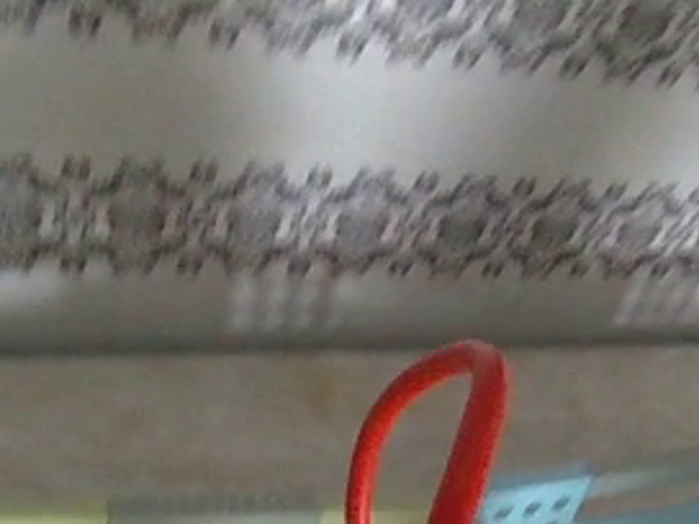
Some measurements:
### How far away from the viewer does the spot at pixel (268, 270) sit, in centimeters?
55.9

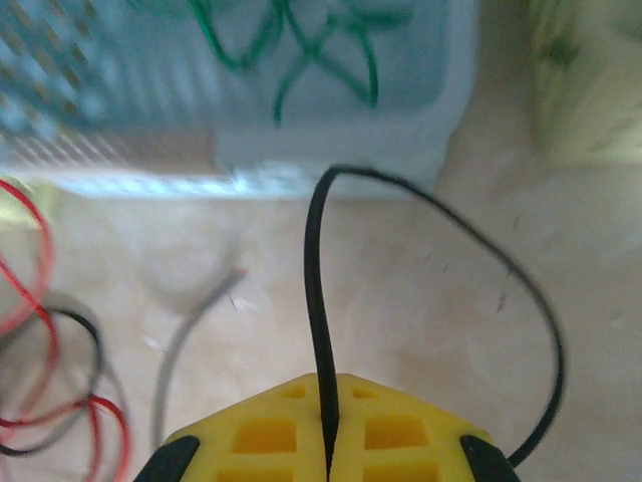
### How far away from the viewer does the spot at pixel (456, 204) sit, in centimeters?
16.8

